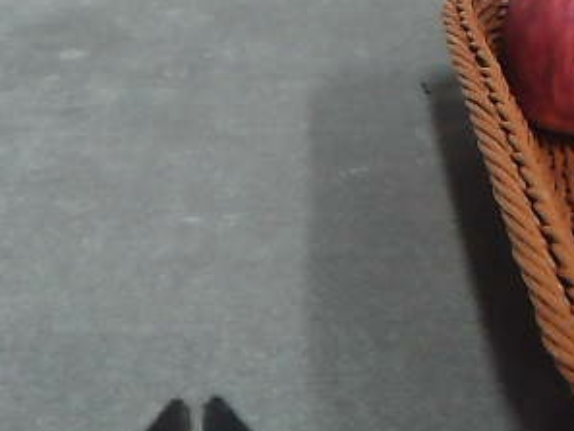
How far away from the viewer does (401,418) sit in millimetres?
280

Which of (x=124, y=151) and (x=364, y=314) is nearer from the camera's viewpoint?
(x=364, y=314)

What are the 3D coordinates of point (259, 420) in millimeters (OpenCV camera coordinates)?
(-9, 65, 279)

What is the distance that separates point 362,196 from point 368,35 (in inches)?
7.36

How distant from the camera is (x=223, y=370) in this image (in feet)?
0.980

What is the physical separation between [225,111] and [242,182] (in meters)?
0.075

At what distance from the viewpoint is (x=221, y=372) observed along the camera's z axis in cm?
29.8

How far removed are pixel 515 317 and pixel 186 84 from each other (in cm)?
24.7

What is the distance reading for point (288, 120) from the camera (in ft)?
1.482

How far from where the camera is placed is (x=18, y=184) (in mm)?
403

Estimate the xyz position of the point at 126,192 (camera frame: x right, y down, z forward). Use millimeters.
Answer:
(-73, -11, 396)

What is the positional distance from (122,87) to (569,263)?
1.020 feet

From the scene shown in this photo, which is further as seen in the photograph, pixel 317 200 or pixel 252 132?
pixel 252 132

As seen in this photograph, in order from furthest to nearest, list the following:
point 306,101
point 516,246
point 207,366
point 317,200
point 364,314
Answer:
point 306,101 → point 317,200 → point 364,314 → point 207,366 → point 516,246

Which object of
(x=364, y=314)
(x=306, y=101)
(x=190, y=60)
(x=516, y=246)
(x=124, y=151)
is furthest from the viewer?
(x=190, y=60)

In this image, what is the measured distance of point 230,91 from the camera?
1.585ft

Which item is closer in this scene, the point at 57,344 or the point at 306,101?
the point at 57,344

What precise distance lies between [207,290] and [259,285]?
0.066ft

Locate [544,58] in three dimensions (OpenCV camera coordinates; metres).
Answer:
(0.105, -0.064, 0.374)

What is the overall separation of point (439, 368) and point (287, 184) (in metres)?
0.129

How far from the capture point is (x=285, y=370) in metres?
0.299

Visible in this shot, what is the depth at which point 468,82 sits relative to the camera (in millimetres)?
346

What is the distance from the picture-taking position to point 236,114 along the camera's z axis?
18.10 inches
